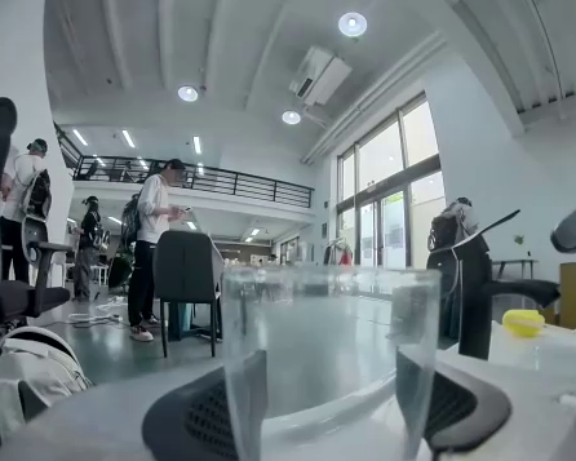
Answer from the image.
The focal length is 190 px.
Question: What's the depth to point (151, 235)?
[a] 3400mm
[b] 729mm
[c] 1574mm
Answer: [c]

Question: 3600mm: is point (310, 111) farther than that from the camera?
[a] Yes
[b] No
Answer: [a]

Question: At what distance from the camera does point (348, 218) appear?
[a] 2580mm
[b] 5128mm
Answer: [b]

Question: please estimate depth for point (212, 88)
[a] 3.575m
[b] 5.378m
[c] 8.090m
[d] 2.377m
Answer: [b]

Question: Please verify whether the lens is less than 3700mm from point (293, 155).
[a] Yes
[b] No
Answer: [b]

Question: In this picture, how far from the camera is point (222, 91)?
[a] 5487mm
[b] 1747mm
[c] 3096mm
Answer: [a]

